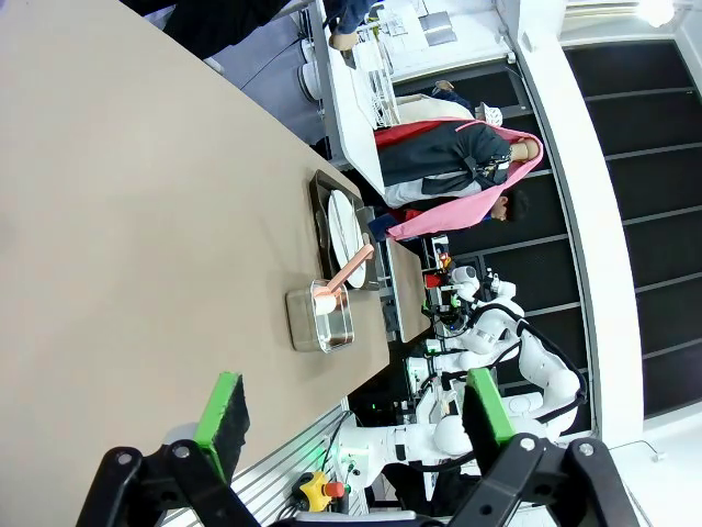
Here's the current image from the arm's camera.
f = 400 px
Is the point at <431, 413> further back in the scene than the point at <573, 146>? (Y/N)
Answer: N
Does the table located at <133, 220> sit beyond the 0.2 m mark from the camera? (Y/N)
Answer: Y
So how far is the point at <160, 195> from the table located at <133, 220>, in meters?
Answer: 0.06 m
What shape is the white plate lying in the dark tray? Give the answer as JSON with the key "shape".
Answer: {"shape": "round"}
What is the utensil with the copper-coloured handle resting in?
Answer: It is resting in the shiny metal container on the table.
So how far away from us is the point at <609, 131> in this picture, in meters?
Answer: 4.07 m
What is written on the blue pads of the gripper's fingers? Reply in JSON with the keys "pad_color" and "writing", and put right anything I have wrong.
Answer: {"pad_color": "green, not blue", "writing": "none visible"}
